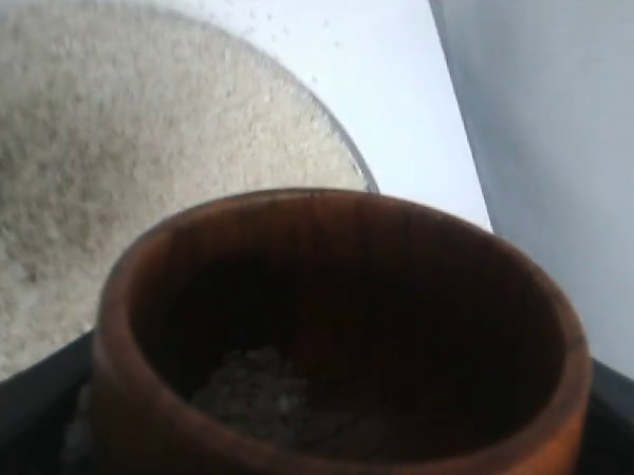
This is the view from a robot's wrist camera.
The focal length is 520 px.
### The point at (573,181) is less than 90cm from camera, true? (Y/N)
Y.

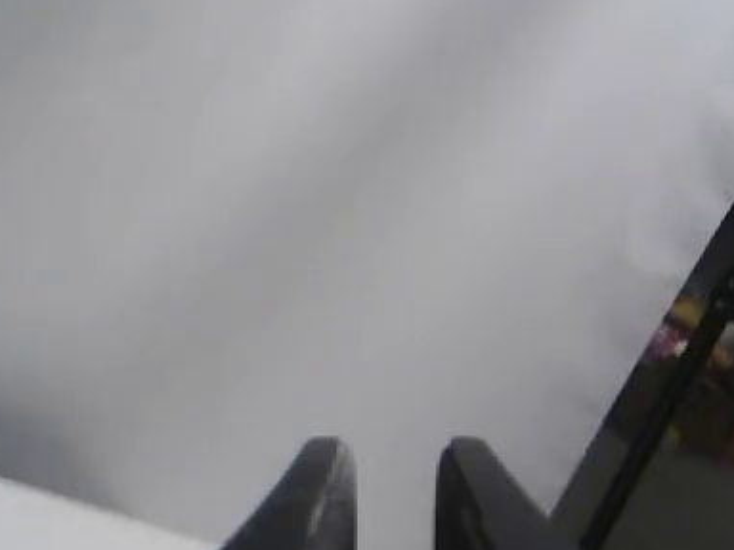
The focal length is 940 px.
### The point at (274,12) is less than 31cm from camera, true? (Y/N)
N.

